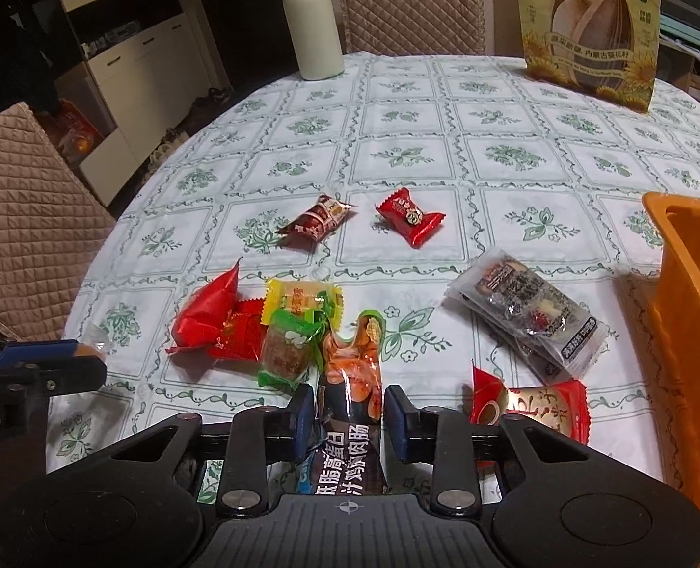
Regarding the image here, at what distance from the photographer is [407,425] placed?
0.312 ft

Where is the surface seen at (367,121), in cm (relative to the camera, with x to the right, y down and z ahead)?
(1.9, -16.9, 35.6)

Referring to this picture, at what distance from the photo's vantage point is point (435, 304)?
200mm

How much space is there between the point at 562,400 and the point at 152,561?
0.152m

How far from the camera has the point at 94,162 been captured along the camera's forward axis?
1.541 metres

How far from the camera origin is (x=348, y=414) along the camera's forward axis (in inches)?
5.69

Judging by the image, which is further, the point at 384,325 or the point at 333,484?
the point at 384,325

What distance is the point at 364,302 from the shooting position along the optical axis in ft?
0.686

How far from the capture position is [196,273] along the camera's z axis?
250 mm

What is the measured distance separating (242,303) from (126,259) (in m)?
0.155

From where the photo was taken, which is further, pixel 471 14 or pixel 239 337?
pixel 471 14

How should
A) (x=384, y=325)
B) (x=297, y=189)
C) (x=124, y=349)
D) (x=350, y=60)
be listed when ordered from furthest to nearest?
(x=350, y=60), (x=297, y=189), (x=124, y=349), (x=384, y=325)

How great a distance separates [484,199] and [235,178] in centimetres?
22.1

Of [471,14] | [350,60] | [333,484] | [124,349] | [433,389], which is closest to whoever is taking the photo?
[333,484]

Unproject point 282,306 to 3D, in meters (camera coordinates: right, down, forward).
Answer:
(-0.036, 0.012, 0.197)

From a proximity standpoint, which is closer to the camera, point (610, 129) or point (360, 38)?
point (610, 129)

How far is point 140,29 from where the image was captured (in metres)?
1.758

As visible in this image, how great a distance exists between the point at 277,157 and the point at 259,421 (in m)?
0.299

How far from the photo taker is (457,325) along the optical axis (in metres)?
0.189

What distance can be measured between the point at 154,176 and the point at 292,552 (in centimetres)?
42.8

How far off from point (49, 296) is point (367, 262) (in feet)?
2.565

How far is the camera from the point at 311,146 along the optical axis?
339mm

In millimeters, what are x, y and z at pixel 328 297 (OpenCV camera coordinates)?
(-12, 7, 204)
